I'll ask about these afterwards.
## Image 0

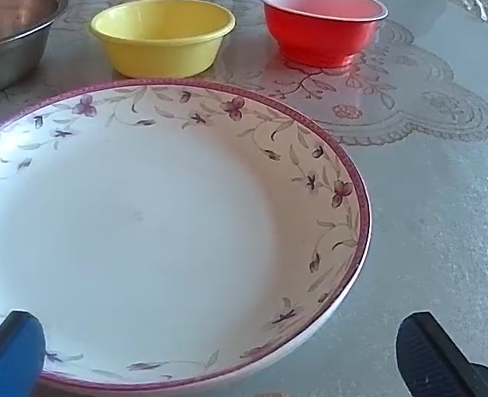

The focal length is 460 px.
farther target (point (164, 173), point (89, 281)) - Point (164, 173).
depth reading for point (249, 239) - 0.22 meters.
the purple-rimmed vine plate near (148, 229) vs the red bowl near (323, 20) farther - The red bowl.
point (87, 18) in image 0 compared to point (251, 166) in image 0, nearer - Point (251, 166) in image 0.
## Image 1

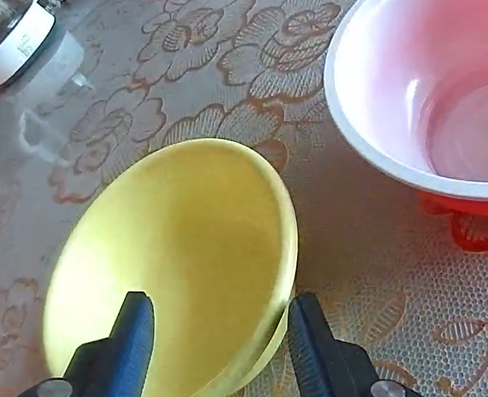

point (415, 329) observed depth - 0.14 meters.
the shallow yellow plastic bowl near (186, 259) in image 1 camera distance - 0.20 meters.
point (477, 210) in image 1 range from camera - 0.11 meters.
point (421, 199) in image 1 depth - 0.17 meters.
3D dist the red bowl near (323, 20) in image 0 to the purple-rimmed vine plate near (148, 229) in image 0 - 0.23 meters.
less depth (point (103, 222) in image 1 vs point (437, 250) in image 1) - Point (437, 250) in image 1.
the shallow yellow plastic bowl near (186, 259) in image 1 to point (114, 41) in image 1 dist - 0.29 meters.
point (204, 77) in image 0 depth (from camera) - 0.36 meters.
